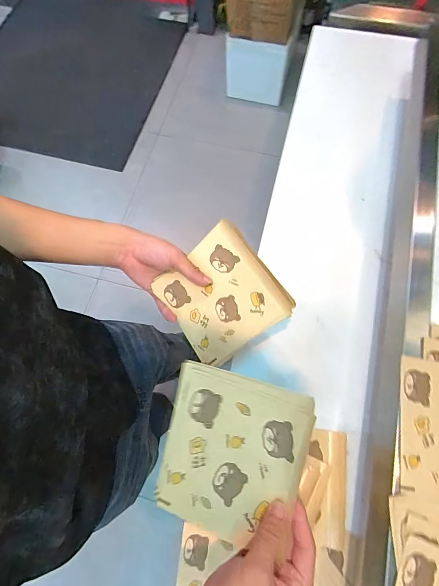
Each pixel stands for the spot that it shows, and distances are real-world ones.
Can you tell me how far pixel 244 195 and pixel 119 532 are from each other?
5.140 ft

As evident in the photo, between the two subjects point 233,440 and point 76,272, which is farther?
point 76,272

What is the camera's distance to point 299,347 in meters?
0.507

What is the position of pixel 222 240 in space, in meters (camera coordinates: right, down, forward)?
(0.004, -0.070, 0.419)

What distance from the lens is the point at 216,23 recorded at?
6.527 feet

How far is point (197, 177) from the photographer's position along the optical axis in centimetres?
176.2

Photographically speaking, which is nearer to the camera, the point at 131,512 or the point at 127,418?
the point at 127,418

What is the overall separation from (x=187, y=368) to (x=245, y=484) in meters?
0.128

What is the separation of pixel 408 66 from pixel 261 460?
2.900 feet

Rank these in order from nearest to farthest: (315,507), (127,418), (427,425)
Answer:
(427,425) → (315,507) → (127,418)

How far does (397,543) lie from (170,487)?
0.229m

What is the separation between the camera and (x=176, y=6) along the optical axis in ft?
6.728

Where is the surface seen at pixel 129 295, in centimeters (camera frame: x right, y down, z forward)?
(-41.2, 1.2, 143.8)

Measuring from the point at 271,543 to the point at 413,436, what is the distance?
0.615 feet

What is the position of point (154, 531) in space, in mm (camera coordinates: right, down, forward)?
(-218, 798, 1051)

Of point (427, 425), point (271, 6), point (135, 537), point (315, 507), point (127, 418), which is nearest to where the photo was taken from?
point (427, 425)

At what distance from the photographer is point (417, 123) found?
634mm

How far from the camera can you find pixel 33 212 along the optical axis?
369 mm

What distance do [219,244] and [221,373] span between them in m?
0.173

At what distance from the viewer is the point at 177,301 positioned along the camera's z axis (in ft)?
1.444

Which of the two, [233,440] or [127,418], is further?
[127,418]

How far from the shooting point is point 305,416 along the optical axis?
0.300 metres

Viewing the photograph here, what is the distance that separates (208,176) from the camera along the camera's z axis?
1.748 metres
